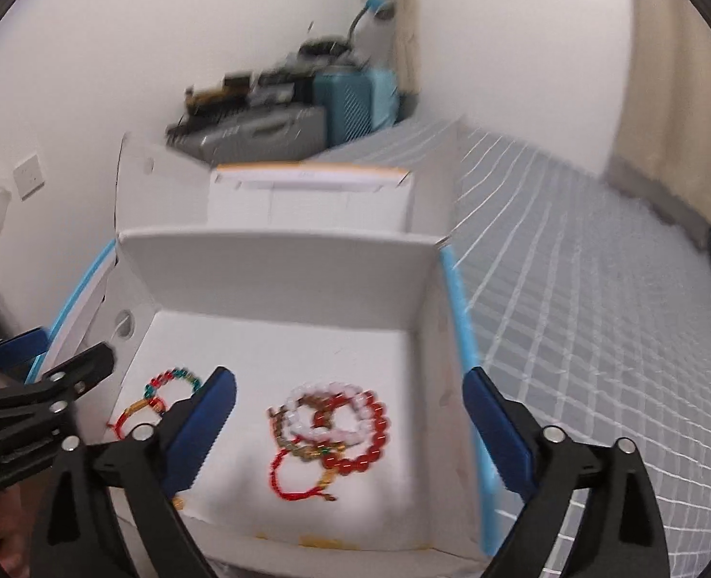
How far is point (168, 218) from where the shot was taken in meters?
0.340

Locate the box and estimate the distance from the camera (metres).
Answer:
[277, 262], 0.261 metres

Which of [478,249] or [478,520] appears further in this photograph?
[478,249]

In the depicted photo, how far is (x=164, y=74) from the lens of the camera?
0.546 m

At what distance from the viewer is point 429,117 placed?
1.099 metres

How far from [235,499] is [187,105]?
3.107ft

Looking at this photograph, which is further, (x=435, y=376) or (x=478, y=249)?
(x=478, y=249)

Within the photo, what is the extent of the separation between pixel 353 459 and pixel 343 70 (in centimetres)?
109.9

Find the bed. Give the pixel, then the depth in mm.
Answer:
(586, 344), 319 mm

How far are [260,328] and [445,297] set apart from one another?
20.3cm

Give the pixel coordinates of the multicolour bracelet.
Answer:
(172,382)

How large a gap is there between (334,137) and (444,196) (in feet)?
2.509

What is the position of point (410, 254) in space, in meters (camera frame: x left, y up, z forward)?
(-0.047, 0.029, 0.247)

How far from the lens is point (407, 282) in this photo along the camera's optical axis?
26.9 centimetres

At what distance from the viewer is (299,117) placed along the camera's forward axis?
0.744 metres

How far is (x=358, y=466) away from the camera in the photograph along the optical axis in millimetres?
207

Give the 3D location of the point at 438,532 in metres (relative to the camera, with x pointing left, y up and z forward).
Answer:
(-0.061, -0.177, 0.155)

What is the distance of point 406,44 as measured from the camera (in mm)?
841

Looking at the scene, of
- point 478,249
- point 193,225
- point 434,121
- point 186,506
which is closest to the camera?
point 186,506

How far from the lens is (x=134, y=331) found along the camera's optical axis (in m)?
0.275
